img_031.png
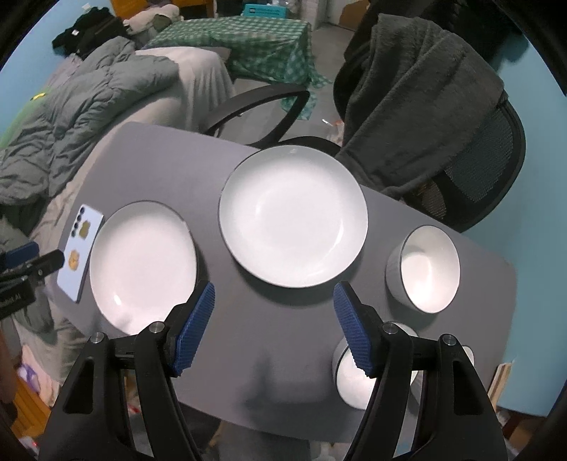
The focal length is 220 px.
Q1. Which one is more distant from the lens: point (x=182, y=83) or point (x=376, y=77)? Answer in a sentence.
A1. As for point (x=182, y=83) and point (x=376, y=77), the farther away is point (x=182, y=83).

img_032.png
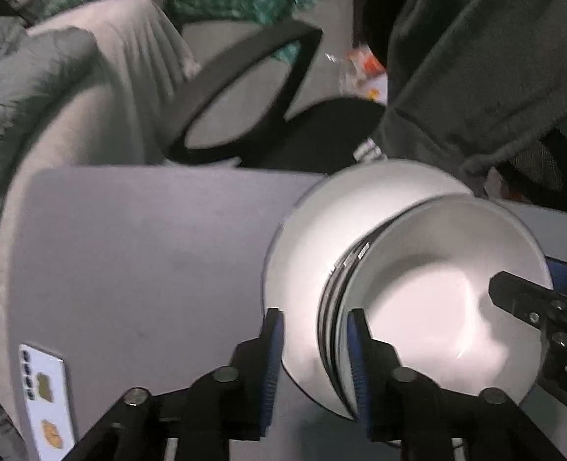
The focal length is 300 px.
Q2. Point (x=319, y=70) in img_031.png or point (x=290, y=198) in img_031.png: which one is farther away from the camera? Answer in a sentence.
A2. As for point (x=319, y=70) in img_031.png and point (x=290, y=198) in img_031.png, the farther away is point (x=319, y=70) in img_031.png.

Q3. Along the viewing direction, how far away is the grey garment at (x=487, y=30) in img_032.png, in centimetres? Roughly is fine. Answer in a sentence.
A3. The range from the camera to the grey garment at (x=487, y=30) in img_032.png is 24 centimetres.

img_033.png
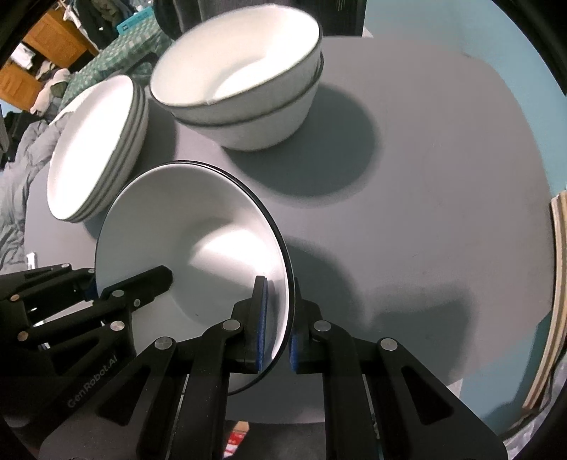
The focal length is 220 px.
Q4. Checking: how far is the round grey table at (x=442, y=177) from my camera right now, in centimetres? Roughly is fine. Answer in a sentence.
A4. From the lens, the round grey table at (x=442, y=177) is about 15 centimetres away.

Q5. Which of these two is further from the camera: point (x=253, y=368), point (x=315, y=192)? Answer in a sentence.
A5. Of point (x=253, y=368) and point (x=315, y=192), the more remote from the camera is point (x=315, y=192).

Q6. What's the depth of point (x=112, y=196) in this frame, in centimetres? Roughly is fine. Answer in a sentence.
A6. Point (x=112, y=196) appears at a camera distance of 20 centimetres.

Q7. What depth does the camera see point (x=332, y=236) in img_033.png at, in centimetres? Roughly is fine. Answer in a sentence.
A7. Measured from the camera, point (x=332, y=236) in img_033.png is 16 centimetres away.

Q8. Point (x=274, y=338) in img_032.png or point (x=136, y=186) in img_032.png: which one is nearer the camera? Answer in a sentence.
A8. Comparing how far point (x=274, y=338) in img_032.png and point (x=136, y=186) in img_032.png are from the camera, the nearer is point (x=274, y=338) in img_032.png.

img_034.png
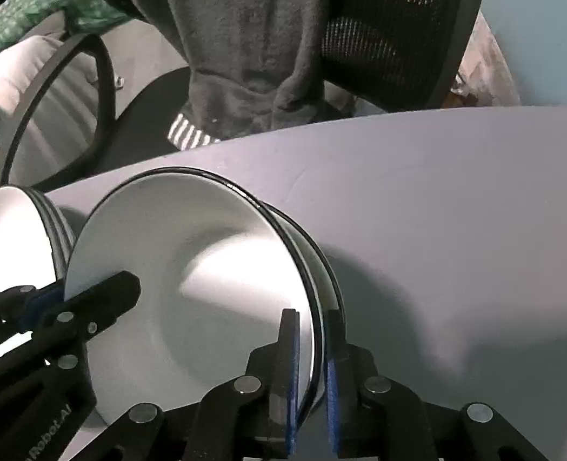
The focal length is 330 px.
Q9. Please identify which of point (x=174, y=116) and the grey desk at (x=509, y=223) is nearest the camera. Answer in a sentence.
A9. Weighing point (x=174, y=116) against the grey desk at (x=509, y=223) for camera distance, the nearer is the grey desk at (x=509, y=223).

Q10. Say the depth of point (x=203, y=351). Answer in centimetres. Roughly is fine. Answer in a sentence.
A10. In camera coordinates, point (x=203, y=351) has a depth of 17 centimetres.

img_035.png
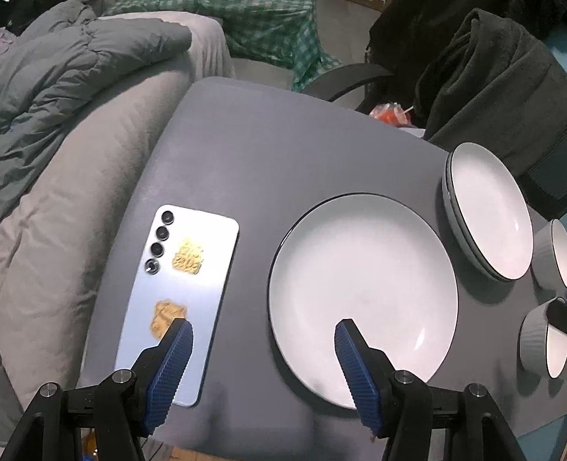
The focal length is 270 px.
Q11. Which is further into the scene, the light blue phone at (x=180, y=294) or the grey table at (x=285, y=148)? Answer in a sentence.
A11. Of the light blue phone at (x=180, y=294) and the grey table at (x=285, y=148), the more remote from the camera is the grey table.

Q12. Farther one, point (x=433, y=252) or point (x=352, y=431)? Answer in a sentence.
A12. Seen from the camera, of point (x=433, y=252) and point (x=352, y=431) the further one is point (x=433, y=252).

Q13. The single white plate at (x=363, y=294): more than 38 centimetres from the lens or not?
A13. no

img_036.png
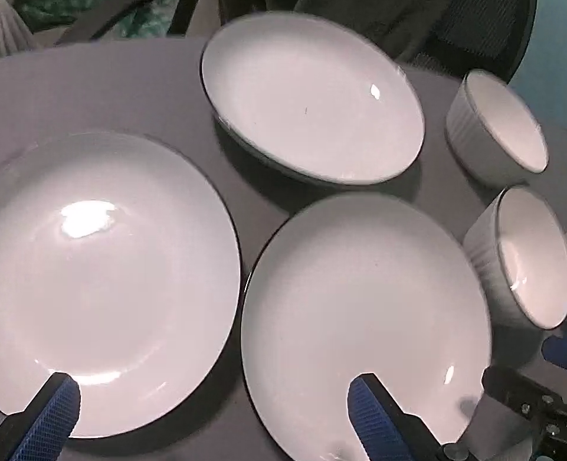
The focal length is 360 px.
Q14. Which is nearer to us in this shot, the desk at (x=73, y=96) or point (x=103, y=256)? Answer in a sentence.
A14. Of point (x=103, y=256) and the desk at (x=73, y=96), the one nearer the lens is point (x=103, y=256).

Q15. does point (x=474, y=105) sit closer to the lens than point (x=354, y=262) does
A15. no

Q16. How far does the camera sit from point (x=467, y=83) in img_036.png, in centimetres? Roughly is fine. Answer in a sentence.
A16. Point (x=467, y=83) in img_036.png lies at roughly 29 centimetres from the camera.

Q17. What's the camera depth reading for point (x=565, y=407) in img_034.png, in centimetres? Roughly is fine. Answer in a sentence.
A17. From the lens, point (x=565, y=407) in img_034.png is about 15 centimetres away.

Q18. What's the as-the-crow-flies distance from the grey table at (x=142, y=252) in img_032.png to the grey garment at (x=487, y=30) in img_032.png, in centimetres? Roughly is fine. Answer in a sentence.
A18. Between the grey table at (x=142, y=252) in img_032.png and the grey garment at (x=487, y=30) in img_032.png, the distance is 44 centimetres.

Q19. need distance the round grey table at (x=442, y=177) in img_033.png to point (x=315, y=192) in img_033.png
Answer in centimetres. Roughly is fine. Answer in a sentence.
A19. The Euclidean distance from the round grey table at (x=442, y=177) in img_033.png to point (x=315, y=192) in img_033.png measures 12 centimetres.

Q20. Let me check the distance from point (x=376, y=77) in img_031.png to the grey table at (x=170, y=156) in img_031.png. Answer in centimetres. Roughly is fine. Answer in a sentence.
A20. The grey table at (x=170, y=156) in img_031.png lies at a distance from point (x=376, y=77) in img_031.png of about 41 centimetres.

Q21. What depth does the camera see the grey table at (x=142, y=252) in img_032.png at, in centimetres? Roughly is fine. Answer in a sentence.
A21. The camera sees the grey table at (x=142, y=252) in img_032.png at a depth of 22 centimetres.

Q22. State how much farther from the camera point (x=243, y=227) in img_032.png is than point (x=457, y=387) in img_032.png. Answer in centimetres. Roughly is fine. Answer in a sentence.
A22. From the camera, point (x=243, y=227) in img_032.png is more distant than point (x=457, y=387) in img_032.png by 9 centimetres.

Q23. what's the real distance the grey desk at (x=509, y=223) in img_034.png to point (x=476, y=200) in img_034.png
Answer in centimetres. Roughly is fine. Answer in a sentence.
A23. The distance separating the grey desk at (x=509, y=223) in img_034.png and point (x=476, y=200) in img_034.png is roughly 3 centimetres.

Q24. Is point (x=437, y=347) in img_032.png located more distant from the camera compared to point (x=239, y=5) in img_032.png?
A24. no

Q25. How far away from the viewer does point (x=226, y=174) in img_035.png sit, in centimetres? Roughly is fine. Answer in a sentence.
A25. The z-distance from the camera to point (x=226, y=174) in img_035.png is 23 centimetres.

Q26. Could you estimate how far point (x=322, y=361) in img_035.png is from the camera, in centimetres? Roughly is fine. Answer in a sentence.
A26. Point (x=322, y=361) in img_035.png has a depth from the camera of 18 centimetres.

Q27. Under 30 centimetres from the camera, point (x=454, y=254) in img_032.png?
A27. yes

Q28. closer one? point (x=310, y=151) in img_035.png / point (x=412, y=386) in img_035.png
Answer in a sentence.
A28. Of point (x=310, y=151) in img_035.png and point (x=412, y=386) in img_035.png, the camera is closer to point (x=412, y=386) in img_035.png.

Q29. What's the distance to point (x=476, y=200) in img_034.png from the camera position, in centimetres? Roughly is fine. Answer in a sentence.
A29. Seen from the camera, point (x=476, y=200) in img_034.png lies at a depth of 18 centimetres.

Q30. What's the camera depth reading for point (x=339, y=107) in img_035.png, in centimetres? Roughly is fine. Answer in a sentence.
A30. Point (x=339, y=107) in img_035.png is at a depth of 29 centimetres.

